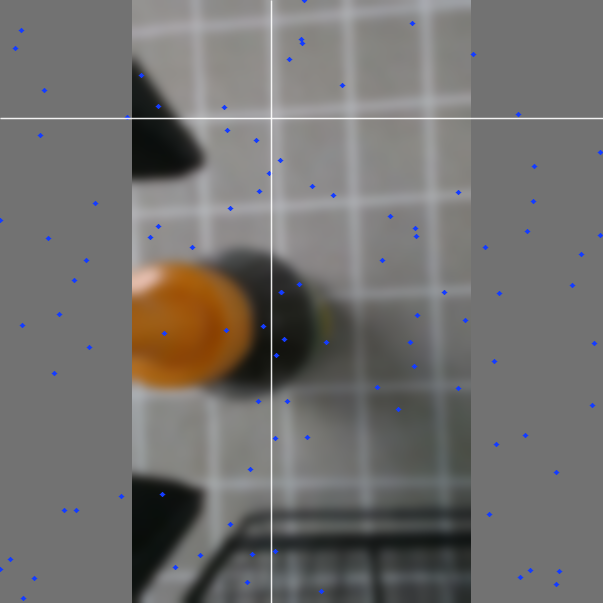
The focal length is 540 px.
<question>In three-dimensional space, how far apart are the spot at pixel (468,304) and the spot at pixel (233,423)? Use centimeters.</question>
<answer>Looks like 14 cm.</answer>
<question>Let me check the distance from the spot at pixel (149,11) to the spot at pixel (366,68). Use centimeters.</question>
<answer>Estimated: 12 cm.</answer>
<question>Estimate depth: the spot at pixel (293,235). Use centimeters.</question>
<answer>Roughly 29 cm from the viewpoint.</answer>
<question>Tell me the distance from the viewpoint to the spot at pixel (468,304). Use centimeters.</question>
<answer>It's about 28 cm away.</answer>
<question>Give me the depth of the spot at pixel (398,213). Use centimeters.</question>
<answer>The spot at pixel (398,213) sits about 29 cm away.</answer>
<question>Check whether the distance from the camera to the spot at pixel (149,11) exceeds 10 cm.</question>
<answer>yes</answer>
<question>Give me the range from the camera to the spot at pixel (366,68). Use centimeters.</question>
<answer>Maybe 29 cm.</answer>
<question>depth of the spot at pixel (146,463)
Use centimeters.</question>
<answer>About 29 cm.</answer>
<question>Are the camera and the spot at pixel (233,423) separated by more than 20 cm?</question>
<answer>yes</answer>
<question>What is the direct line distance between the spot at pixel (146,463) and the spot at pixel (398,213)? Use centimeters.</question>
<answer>Straight line: 19 cm.</answer>
